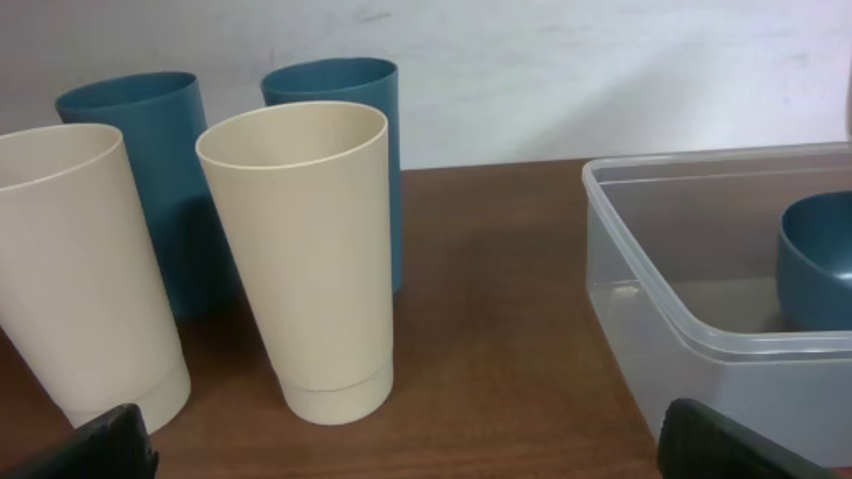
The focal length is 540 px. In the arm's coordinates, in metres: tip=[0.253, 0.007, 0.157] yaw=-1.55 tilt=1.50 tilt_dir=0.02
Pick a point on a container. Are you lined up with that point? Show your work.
Container: pixel (831, 389)
Where the gripper would land if it went straight down: below the image
Error right in the image: about 0.172 m
Error up in the image: about 0.097 m
Image right, in the arm's axes = (cos(yaw), sin(yaw)) = (cos(-1.55), sin(-1.55)) = (0.021, -1.000)
Image up, in the arm's axes = (-sin(yaw), cos(yaw)) = (1.000, 0.021)
Move = error right * image right + error up * image up = 0.172 * (0.021, -1.000) + 0.097 * (1.000, 0.021) = (0.101, -0.170) m
Target = tip + move = (0.253, 0.007) + (0.101, -0.170) = (0.354, -0.163) m
Length of the move = sqrt(0.101^2 + (-0.170)^2) = 0.198 m
Lined up (within 0.02 m)? 0.198 >= 0.02, so no
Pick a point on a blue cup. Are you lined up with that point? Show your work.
Blue cup: pixel (148, 102)
Where the gripper would land if it went straight down: below the image
Error right in the image: about -0.161 m
Error up in the image: about 0.257 m
Image right, in the arm's axes = (cos(yaw), sin(yaw)) = (cos(-1.55), sin(-1.55)) = (0.021, -1.000)
Image up, in the arm's axes = (-sin(yaw), cos(yaw)) = (1.000, 0.021)
Move = error right * image right + error up * image up = -0.161 * (0.021, -1.000) + 0.257 * (1.000, 0.021) = (0.254, 0.166) m
Target = tip + move = (0.253, 0.007) + (0.254, 0.166) = (0.507, 0.173) m
Length of the move = sqrt(0.254^2 + 0.166^2) = 0.303 m
Lined up (within 0.02 m)? 0.303 >= 0.02, so no
